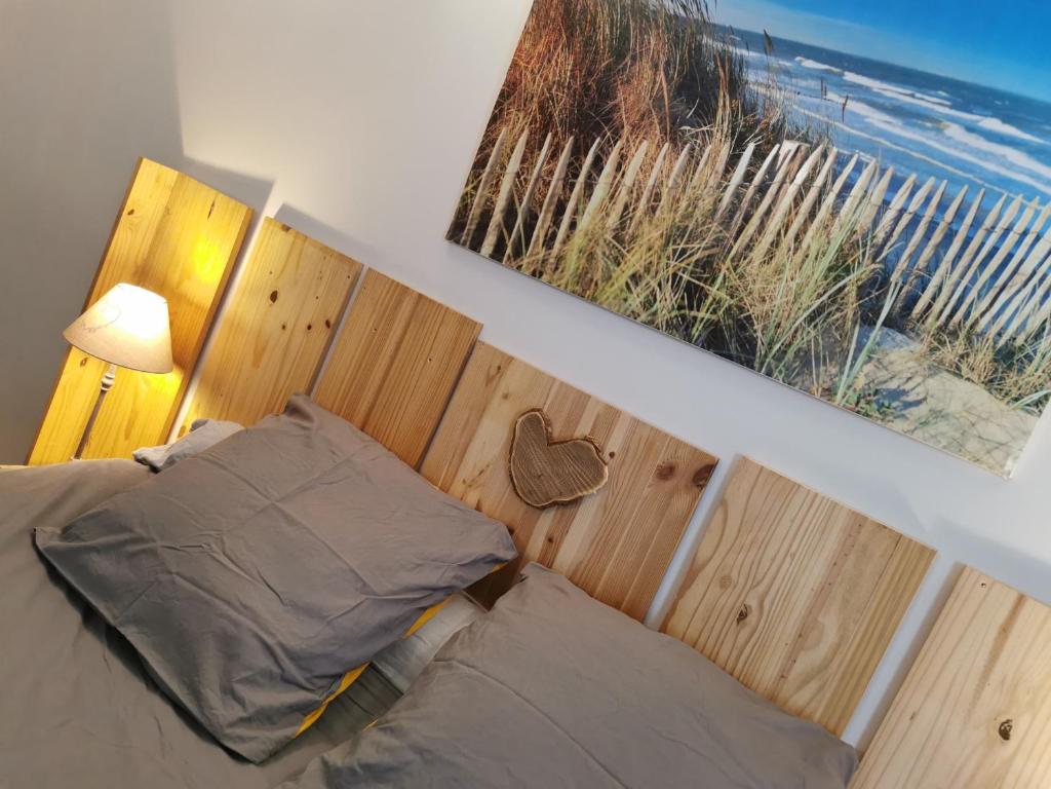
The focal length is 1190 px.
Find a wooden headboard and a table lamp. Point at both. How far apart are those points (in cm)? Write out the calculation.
Wooden headboard: pixel (615, 538), depth ≈ 206.3 cm
Table lamp: pixel (123, 339), depth ≈ 243.4 cm
Gap across the image ≈ 104.3 cm
Depth gap = 243.4 - 206.3 = 37.1 cm
Total distance = √(gap across the image² + depth gap²) = √(104.3² + 37.1²) = 110.7 cm
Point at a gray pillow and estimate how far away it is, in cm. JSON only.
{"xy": [271, 568], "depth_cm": 189.9}
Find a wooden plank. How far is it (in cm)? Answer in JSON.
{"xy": [165, 264], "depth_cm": 264.2}
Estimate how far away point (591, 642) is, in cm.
183.4
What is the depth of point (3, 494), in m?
2.030
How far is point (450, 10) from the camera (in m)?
2.366
